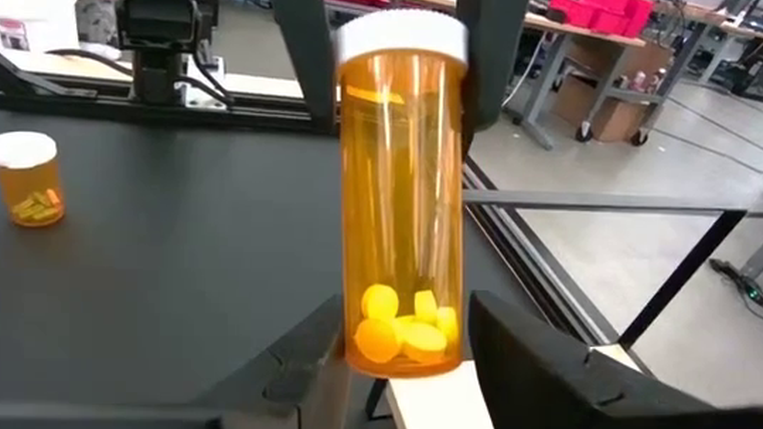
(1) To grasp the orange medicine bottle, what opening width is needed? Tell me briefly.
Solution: The orange medicine bottle is approximately 2.1 cm in width.
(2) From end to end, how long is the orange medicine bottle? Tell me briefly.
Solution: In real life, the orange medicine bottle is about 6.0 cm long.
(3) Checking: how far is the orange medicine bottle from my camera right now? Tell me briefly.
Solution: The distance from the camera to the orange medicine bottle is 7.5 cm.
